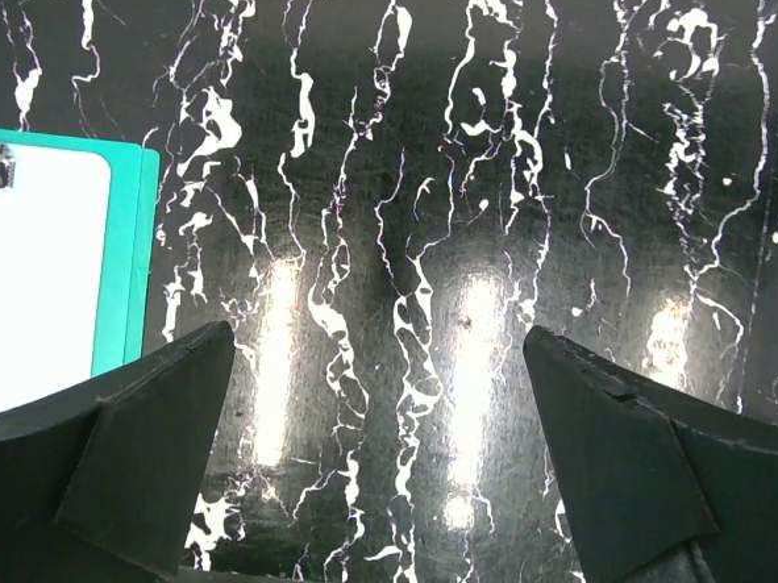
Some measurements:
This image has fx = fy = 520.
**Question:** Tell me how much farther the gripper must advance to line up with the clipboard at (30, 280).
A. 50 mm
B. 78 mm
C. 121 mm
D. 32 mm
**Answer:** C.

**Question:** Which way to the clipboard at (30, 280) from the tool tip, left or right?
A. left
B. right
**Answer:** A.

